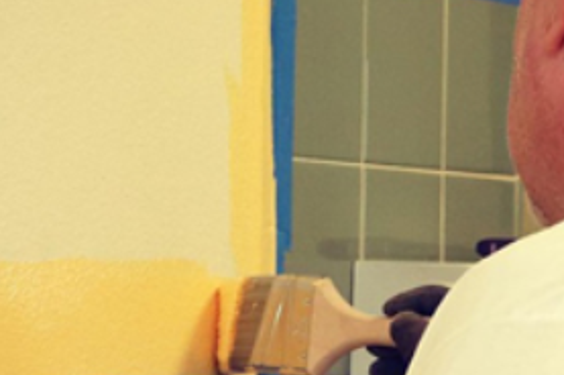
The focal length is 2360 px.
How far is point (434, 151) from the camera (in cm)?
197.4
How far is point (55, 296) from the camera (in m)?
1.70
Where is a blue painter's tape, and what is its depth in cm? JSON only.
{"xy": [284, 100], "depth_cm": 184.2}
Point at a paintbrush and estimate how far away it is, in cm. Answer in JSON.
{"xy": [290, 327], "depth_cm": 175.2}
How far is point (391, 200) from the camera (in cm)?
192.9
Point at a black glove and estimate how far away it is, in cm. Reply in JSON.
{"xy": [404, 333], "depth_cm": 172.0}
